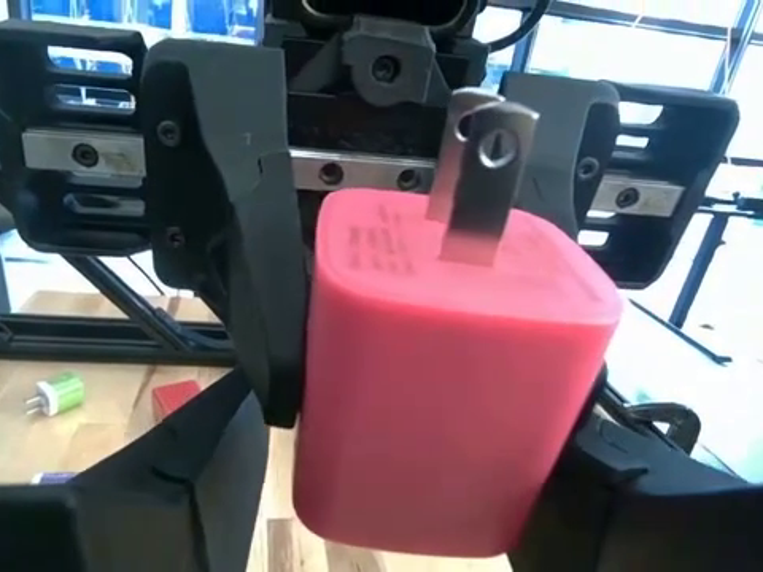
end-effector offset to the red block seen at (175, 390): left 16 cm / down 23 cm / forward 35 cm
